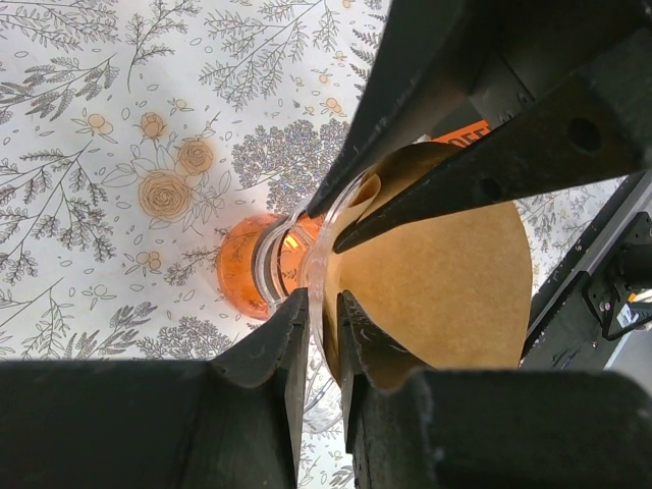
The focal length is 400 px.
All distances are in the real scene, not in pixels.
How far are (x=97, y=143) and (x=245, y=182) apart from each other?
114 millimetres

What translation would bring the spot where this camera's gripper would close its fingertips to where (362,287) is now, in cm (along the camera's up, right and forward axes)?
(0.2, 1.7, 2.4)

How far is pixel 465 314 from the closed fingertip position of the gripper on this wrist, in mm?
71

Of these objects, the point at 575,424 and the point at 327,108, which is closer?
the point at 575,424

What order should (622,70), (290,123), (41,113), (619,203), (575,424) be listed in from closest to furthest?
(575,424) → (622,70) → (41,113) → (290,123) → (619,203)

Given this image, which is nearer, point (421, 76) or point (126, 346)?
point (421, 76)

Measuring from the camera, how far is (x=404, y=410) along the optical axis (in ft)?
0.13

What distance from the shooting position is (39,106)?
0.913ft

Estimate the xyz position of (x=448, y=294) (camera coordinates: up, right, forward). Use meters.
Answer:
(-0.021, 0.055, 0.180)

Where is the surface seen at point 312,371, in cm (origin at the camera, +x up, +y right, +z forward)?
(-11.1, -1.4, 35.6)

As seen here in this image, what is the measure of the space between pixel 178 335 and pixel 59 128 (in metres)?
0.17

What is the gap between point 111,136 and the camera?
29.7cm

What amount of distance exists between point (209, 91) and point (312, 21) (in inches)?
5.10

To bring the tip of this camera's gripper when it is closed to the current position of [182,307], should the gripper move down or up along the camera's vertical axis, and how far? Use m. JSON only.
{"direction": "down", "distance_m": 0.027}

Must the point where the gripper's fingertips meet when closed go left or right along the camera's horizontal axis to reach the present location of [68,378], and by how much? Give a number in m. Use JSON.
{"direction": "left", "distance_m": 0.020}

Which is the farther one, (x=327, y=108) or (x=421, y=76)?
(x=327, y=108)

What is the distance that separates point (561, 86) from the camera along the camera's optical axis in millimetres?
72

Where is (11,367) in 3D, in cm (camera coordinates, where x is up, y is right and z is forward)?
(-1.0, -2.7, 3.4)

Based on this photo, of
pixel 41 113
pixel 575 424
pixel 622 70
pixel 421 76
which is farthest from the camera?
pixel 41 113

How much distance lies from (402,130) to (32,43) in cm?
29.7

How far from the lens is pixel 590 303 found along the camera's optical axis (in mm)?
529

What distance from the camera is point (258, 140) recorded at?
1.141 ft

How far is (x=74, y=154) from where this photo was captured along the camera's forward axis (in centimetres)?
28.6

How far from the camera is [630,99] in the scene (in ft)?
0.21

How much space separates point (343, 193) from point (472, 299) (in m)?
0.08

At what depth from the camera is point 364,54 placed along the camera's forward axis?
0.40 m

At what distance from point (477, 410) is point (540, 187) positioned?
0.07 meters
